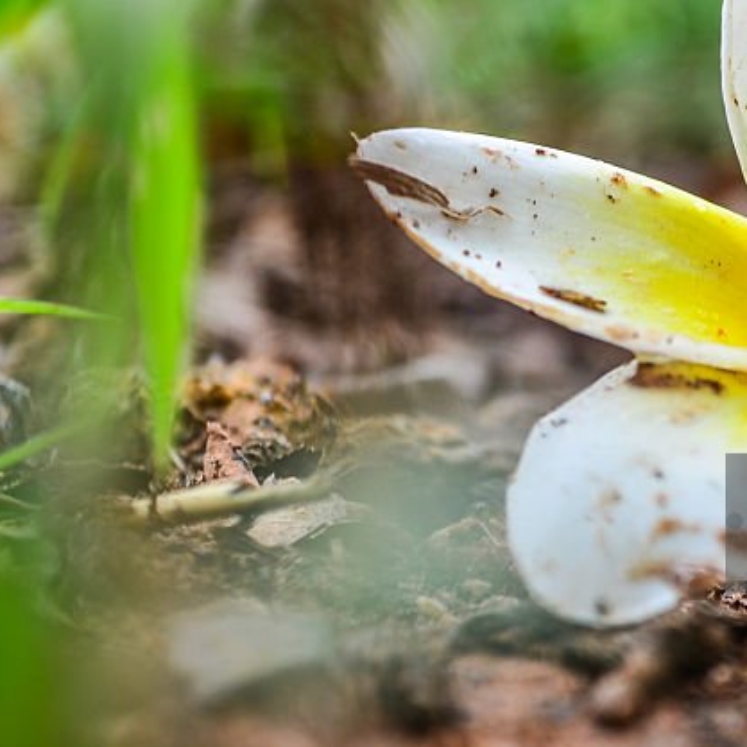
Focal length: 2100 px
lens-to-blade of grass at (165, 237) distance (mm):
161
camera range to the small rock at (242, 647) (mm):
140
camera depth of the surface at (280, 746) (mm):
131
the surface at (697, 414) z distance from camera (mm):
149
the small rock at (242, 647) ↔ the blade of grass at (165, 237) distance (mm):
36
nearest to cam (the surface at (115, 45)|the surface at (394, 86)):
surface at (115, 45)
